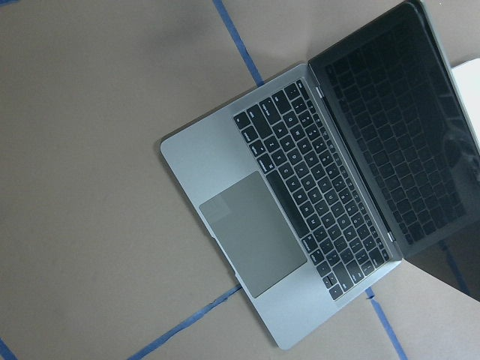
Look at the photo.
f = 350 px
Which direction, right or left, would you tug the laptop to get it nearer the middle of the image? Return JSON.
Answer: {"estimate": "left"}
Which vertical edge of the frame is the closest one to the laptop, right or left? Return JSON.
Answer: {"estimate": "right"}
